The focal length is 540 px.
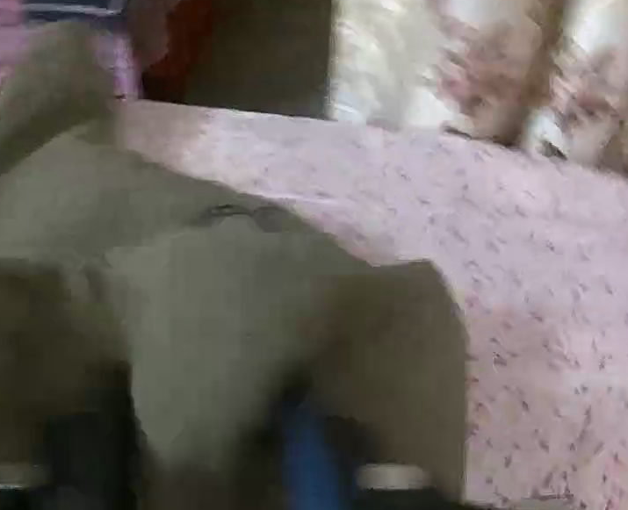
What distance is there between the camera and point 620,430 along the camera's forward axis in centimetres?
20.2

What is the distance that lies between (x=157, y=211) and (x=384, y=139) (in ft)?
0.507

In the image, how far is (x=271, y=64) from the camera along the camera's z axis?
1.677 m

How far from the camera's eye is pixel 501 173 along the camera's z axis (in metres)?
0.296

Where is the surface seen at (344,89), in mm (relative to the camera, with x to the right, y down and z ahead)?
(27, -127, 406)

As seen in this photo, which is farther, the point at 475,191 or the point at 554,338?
the point at 475,191

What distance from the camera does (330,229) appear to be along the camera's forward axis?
25.9 centimetres

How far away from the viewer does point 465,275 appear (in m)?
0.248

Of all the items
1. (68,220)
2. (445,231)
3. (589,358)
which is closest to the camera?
(68,220)

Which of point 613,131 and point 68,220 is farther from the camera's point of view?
point 613,131

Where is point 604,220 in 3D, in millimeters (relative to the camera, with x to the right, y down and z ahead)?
(172, -18, 284)

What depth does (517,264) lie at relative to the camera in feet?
0.835

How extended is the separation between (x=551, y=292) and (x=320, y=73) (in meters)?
1.554

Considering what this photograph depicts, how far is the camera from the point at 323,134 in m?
0.307

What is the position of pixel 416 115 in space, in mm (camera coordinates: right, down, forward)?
(66, -85, 326)

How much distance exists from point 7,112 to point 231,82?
1.441 m

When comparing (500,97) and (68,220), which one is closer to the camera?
(68,220)

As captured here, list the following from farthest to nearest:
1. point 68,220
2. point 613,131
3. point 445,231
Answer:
point 613,131 > point 445,231 > point 68,220

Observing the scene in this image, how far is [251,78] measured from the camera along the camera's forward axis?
5.285 ft

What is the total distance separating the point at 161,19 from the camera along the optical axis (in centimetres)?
119.4

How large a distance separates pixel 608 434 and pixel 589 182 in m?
0.161

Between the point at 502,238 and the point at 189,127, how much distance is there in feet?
0.605

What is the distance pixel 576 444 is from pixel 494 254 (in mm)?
101
